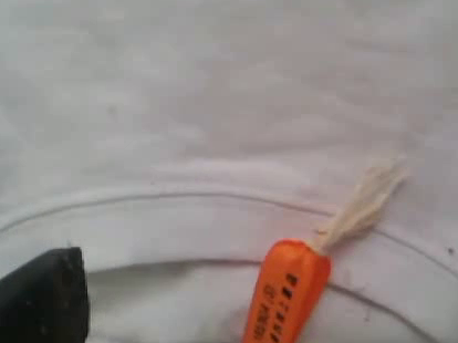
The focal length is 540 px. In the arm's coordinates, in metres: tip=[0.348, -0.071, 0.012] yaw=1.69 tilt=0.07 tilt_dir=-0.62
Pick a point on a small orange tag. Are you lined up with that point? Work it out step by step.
Small orange tag: pixel (284, 301)
Spot straight below the gripper: (309, 240)
Error right in the image ~ -0.006 m
Error up in the image ~ -0.017 m
Image right, in the arm's axes = (cos(yaw), sin(yaw)) = (cos(1.69), sin(1.69)) = (-0.119, 0.993)
Image up, in the arm's axes = (-sin(yaw), cos(yaw)) = (-0.993, -0.119)
Move = error right * image right + error up * image up = -0.006 * (-0.119, 0.993) + (-0.017) * (-0.993, -0.119) = (0.018, -0.004) m
Target = tip + move = (0.348, -0.071) + (0.018, -0.004) = (0.366, -0.075) m
Length of the move = sqrt(0.018**2 + (-0.004)**2) = 0.018 m
Lined up (within 0.02 m)? 0.018 < 0.02, so yes
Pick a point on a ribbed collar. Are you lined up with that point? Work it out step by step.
Ribbed collar: pixel (169, 217)
Spot straight below the gripper: (309, 240)
Error right in the image ~ -0.039 m
Error up in the image ~ -0.002 m
Image right, in the arm's axes = (cos(yaw), sin(yaw)) = (cos(1.69), sin(1.69)) = (-0.119, 0.993)
Image up, in the arm's axes = (-sin(yaw), cos(yaw)) = (-0.993, -0.119)
Move = error right * image right + error up * image up = -0.039 * (-0.119, 0.993) + (-0.002) * (-0.993, -0.119) = (0.007, -0.038) m
Target = tip + move = (0.348, -0.071) + (0.007, -0.038) = (0.355, -0.109) m
Length of the move = sqrt(0.007**2 + (-0.038)**2) = 0.039 m
Lined up (within 0.02 m)? 0.039 >= 0.02, so no
